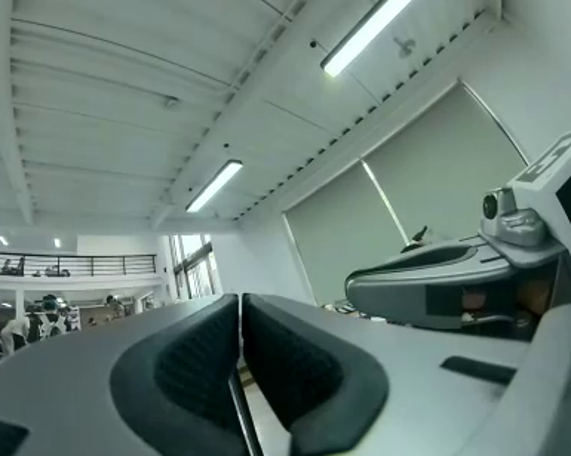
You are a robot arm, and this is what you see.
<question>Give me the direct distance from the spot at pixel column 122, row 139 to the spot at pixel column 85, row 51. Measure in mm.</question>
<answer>It's about 1075 millimetres.</answer>
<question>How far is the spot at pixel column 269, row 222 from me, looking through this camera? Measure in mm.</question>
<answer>I'd estimate 4820 millimetres.</answer>
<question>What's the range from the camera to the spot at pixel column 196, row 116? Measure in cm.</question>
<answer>The spot at pixel column 196, row 116 sits about 202.1 centimetres away.</answer>
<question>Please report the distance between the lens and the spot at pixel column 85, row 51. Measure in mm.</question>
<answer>The depth is 895 millimetres.</answer>
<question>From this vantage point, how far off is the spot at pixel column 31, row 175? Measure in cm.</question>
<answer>Roughly 159.9 centimetres from the viewpoint.</answer>
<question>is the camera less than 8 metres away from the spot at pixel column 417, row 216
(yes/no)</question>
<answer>yes</answer>
